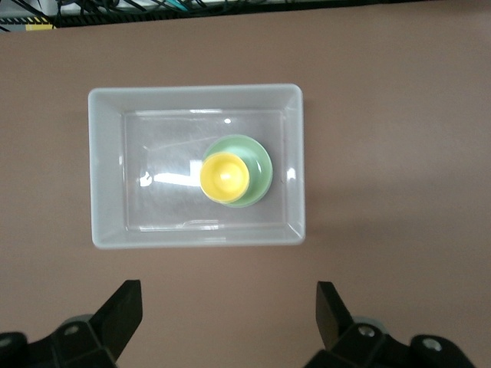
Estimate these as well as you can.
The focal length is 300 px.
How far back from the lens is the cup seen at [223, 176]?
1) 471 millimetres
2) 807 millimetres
1
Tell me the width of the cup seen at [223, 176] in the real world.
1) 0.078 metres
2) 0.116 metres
1
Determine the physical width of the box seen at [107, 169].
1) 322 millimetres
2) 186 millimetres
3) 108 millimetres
1
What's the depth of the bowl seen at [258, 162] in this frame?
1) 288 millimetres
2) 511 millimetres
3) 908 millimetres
2
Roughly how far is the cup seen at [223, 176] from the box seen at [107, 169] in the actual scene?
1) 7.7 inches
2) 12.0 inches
1
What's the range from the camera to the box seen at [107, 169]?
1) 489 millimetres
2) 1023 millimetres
1
